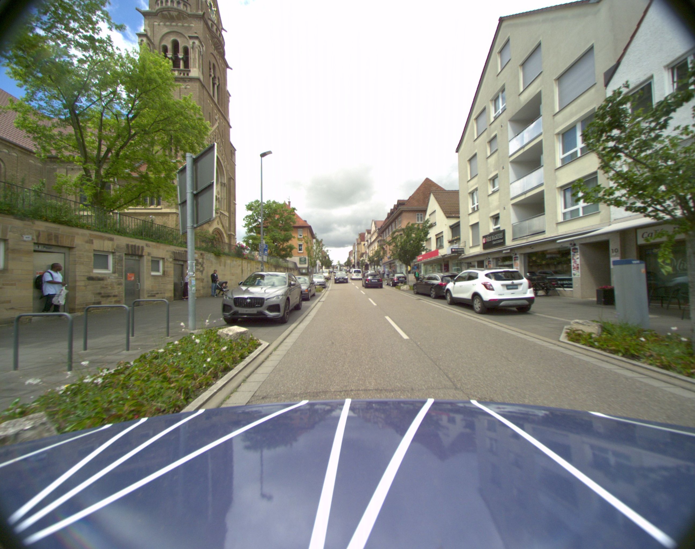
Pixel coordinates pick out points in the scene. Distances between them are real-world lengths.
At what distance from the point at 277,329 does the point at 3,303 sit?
7679 millimetres

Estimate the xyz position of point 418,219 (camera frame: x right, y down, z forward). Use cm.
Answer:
(1018, -845, 3552)

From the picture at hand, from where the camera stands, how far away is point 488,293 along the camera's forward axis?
323 inches

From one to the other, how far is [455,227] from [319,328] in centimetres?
2065

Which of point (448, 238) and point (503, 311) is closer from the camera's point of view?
point (503, 311)

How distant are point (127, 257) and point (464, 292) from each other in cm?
1440

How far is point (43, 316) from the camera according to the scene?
309 inches

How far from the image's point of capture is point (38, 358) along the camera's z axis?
15.9 feet

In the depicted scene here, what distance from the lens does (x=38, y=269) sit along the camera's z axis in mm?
8027

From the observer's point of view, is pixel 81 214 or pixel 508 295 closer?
pixel 508 295

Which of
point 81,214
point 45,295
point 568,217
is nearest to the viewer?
point 45,295

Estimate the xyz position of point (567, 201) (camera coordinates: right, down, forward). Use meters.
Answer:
(10.89, -3.75, 12.14)

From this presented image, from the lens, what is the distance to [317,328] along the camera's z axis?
300 inches

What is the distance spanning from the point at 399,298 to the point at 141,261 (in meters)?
13.0

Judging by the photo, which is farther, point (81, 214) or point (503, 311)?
point (81, 214)

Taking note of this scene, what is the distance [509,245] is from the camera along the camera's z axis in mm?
15552

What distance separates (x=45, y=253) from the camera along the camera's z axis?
7.99m

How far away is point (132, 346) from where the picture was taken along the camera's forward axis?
5.69m

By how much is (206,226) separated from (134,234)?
8829mm

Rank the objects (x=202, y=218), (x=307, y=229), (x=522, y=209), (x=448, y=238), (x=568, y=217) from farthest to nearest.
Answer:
(x=307, y=229)
(x=448, y=238)
(x=522, y=209)
(x=568, y=217)
(x=202, y=218)

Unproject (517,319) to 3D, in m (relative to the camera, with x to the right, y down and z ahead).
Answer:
(5.56, 1.38, 8.05)

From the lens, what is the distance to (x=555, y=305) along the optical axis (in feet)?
32.7

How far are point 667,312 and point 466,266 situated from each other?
13.5 metres
